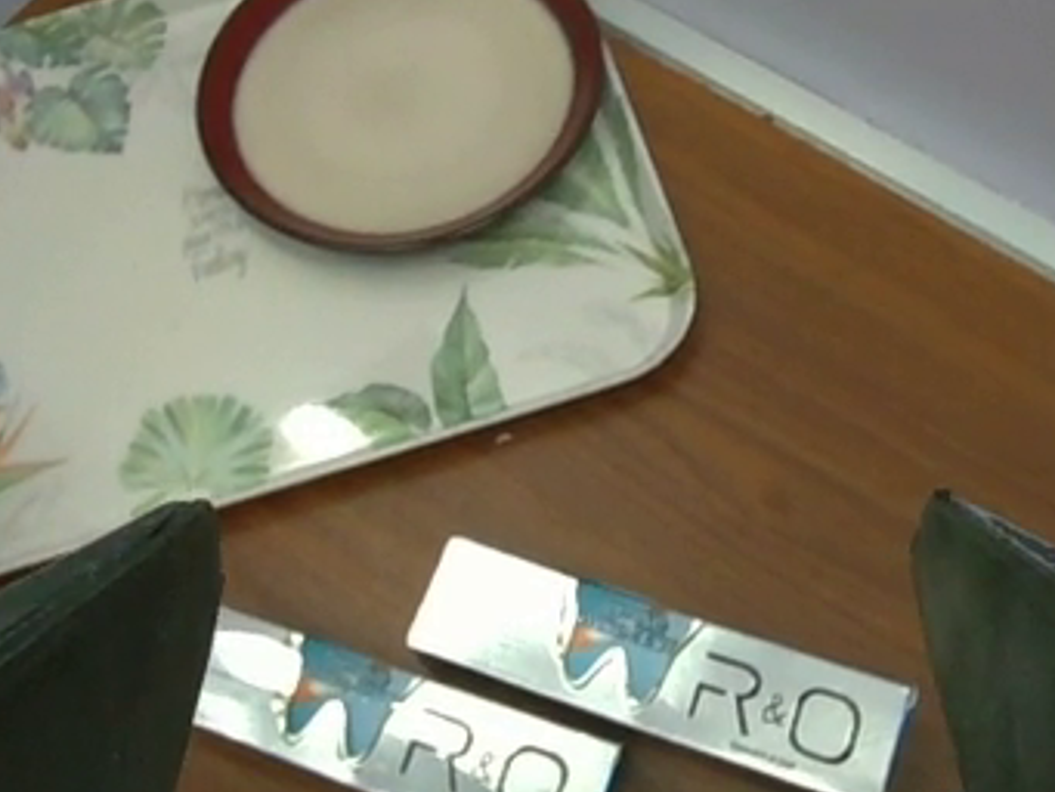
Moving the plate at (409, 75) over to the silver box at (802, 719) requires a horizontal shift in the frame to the right.
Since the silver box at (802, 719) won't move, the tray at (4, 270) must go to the right in the image to meet it.
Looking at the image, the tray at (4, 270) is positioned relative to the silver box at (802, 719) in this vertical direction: up.
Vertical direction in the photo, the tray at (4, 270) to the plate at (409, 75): up.
